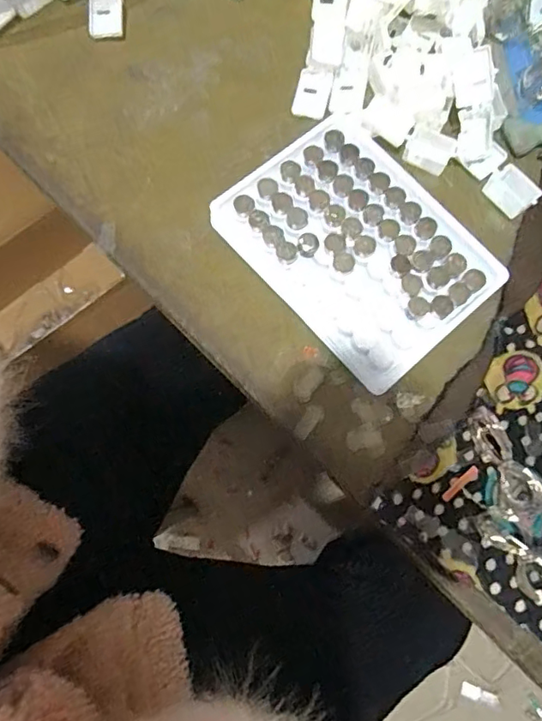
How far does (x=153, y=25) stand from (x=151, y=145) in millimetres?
87

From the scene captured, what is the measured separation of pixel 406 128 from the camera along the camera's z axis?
30.1cm

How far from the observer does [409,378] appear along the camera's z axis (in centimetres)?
27.2

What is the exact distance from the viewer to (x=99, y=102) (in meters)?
0.308

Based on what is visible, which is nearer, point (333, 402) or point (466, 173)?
point (333, 402)

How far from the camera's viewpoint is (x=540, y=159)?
0.307 meters

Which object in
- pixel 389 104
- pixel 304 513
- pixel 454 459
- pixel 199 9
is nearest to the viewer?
pixel 454 459

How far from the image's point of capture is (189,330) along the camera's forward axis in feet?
0.907

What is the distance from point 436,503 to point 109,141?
0.261 meters

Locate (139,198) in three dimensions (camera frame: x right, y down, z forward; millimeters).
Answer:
(-73, -90, 294)

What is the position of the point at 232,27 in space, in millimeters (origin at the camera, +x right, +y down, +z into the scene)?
(-24, -206, 328)

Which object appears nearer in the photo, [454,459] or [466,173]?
[454,459]

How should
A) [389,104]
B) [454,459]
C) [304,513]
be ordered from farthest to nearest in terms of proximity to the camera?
[304,513]
[389,104]
[454,459]

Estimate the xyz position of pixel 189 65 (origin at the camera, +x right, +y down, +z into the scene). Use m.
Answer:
(-0.049, -0.177, 0.318)

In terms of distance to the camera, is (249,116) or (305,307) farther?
(249,116)

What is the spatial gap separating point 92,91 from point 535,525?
334mm

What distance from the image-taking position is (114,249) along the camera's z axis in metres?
0.285

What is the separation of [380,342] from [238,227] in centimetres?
9.4

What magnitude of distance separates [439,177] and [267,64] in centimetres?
12.3

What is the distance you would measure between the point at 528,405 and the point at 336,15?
240mm

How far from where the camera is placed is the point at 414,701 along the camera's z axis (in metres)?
0.851

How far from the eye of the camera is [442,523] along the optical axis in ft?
0.813

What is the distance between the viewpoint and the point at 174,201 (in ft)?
0.972
